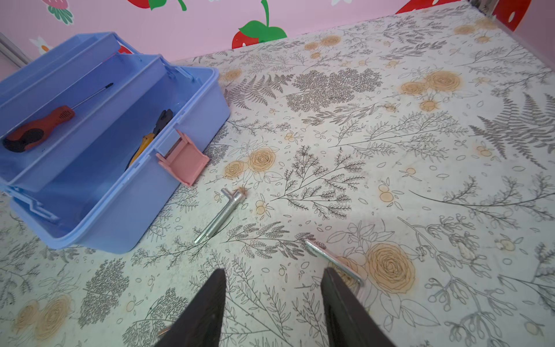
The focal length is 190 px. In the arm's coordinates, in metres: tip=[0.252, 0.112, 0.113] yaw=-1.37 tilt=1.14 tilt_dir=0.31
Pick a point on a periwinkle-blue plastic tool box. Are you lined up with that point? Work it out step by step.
Periwinkle-blue plastic tool box: pixel (83, 201)
Going straight down, the gripper lands at: (297, 303)
Gap right in the image ≈ -0.313 m
Gap up in the image ≈ 0.127 m
Image right, in the arm's axes = (cos(yaw), sin(yaw)) = (cos(-1.37), sin(-1.37)) = (0.199, -0.980)
Image up, in the arm's axes = (-sin(yaw), cos(yaw)) = (0.980, 0.199)
Move = gap right · image right + gap up · image up = -0.313 · (0.199, -0.980) + 0.127 · (0.980, 0.199) = (0.062, 0.332) m
Goal = tip + move = (0.252, 0.112) + (0.062, 0.332) = (0.314, 0.444) m
Length of the move = √(0.062² + 0.332²) = 0.338 m
Lined up (within 0.02 m)? 0.338 ≥ 0.02, so no
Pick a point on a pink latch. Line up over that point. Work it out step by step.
Pink latch: pixel (186, 162)
Going straight down, the gripper lands at: (297, 303)
Gap right in the image ≈ -0.136 m
Gap up in the image ≈ 0.151 m
Image right, in the arm's axes = (cos(yaw), sin(yaw)) = (cos(-1.37), sin(-1.37)) = (0.199, -0.980)
Image up, in the arm's axes = (-sin(yaw), cos(yaw)) = (0.980, 0.199)
Move = gap right · image right + gap up · image up = -0.136 · (0.199, -0.980) + 0.151 · (0.980, 0.199) = (0.121, 0.163) m
Goal = tip + move = (0.252, 0.112) + (0.121, 0.163) = (0.373, 0.275) m
Length of the move = √(0.121² + 0.163²) = 0.203 m
Lined up before moving (within 0.02 m)? 0.203 ≥ 0.02, so no
